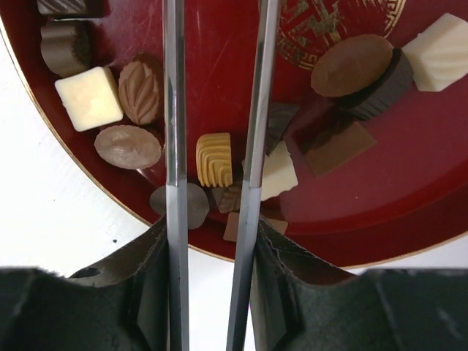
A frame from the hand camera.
If the goal is to get the white block at 88,89 nearer the photo's vertical midline, should I tap its left or right side?
A: right
B: left
Answer: B
If this image were rotated 180 degrees, which side of the gripper would the white block at 88,89 be on, left or right?
A: right
B: left
Answer: A
